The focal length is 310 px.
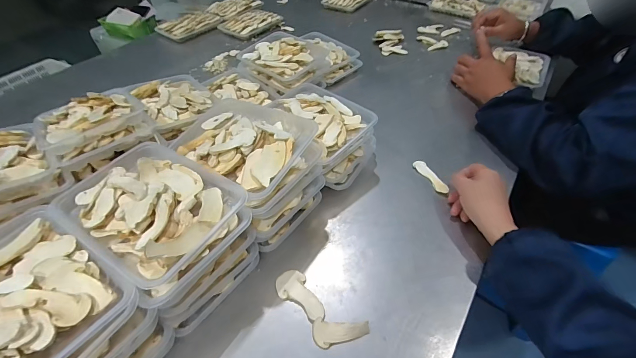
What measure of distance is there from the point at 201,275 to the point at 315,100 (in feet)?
1.10

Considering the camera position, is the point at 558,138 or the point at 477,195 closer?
the point at 477,195

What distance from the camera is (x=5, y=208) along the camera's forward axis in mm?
374

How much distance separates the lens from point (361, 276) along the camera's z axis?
1.356 feet

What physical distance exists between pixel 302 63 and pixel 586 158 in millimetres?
528

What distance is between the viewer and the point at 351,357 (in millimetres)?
345

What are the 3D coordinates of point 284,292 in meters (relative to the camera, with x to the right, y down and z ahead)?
(-0.044, 0.146, 0.397)

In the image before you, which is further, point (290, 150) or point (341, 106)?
point (341, 106)

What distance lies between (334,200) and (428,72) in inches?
19.62

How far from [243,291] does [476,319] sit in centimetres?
84.0

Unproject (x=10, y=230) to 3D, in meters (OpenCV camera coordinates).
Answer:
(-0.326, 0.054, 0.327)

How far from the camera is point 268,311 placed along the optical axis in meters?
0.38

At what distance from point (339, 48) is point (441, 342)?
2.344 feet

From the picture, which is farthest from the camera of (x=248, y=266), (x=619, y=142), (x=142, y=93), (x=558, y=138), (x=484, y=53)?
(x=484, y=53)

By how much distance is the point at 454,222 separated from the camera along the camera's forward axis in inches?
18.50

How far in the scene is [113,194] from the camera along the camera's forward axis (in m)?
0.34

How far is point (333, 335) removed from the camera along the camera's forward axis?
0.36 metres

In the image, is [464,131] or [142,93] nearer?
[142,93]

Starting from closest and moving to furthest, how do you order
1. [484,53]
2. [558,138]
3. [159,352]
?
[159,352], [558,138], [484,53]

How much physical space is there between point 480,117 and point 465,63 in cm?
19.2

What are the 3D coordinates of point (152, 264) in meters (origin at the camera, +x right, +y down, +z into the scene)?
(-0.159, 0.082, 0.297)

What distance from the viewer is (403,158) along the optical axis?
1.875ft

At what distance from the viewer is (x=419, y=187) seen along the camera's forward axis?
519 millimetres
